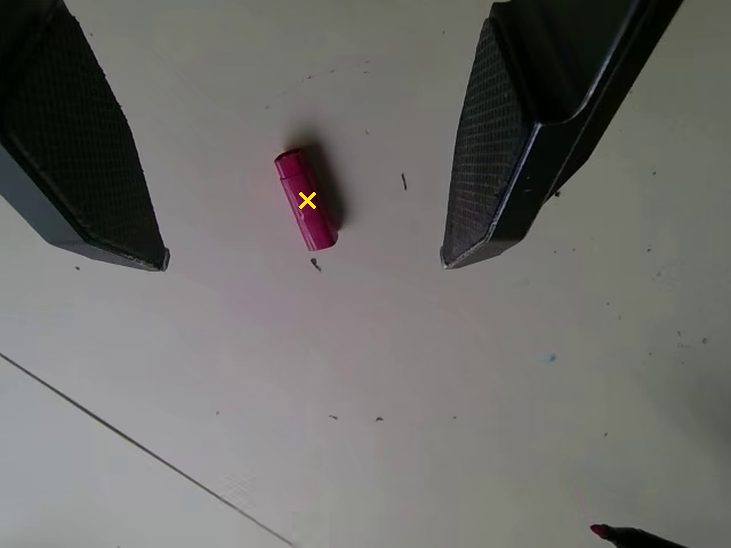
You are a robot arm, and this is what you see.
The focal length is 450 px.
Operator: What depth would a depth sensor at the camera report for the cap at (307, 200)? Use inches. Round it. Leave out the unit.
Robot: 6
